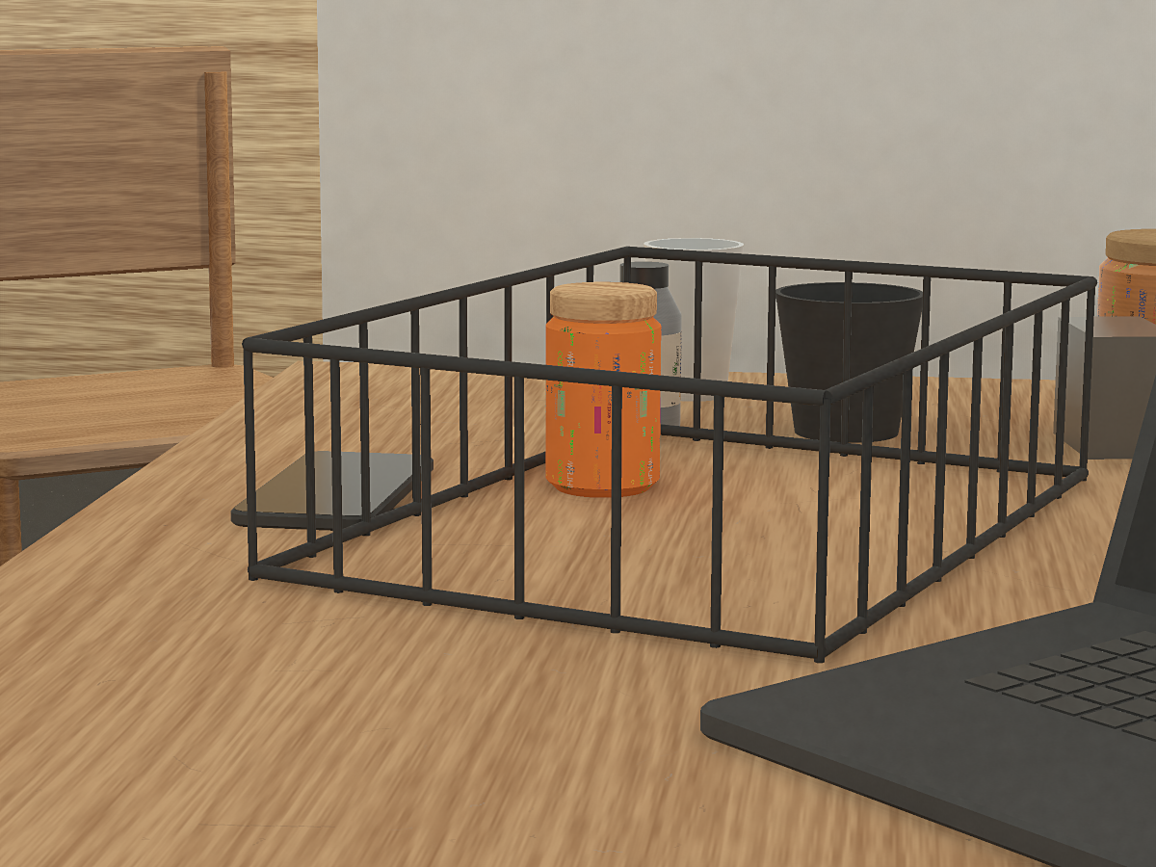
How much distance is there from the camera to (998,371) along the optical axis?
180.1cm

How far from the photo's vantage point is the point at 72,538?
3.974ft

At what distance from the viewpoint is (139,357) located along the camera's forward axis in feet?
16.09

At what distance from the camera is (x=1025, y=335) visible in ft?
5.88

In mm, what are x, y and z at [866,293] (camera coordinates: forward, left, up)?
(1506, -180, 87)

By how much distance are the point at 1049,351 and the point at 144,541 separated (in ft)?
2.70

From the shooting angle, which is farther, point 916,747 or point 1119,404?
point 1119,404

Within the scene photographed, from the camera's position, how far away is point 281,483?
130.1 centimetres

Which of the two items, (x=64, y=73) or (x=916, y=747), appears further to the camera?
(x=64, y=73)

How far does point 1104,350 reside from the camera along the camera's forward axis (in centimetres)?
139.6

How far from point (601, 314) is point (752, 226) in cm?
54.2

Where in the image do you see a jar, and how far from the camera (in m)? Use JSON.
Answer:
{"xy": [584, 410], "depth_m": 1.292}

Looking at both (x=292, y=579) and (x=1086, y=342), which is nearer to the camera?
(x=292, y=579)

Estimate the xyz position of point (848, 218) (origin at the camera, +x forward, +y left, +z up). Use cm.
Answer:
(179.3, -20.0, 16.0)

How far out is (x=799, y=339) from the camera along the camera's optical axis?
144.7 cm

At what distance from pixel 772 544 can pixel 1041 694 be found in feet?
0.97

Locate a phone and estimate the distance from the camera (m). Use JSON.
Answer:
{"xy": [290, 491], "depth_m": 1.281}

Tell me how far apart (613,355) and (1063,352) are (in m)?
0.24

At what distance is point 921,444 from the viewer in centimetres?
139.1
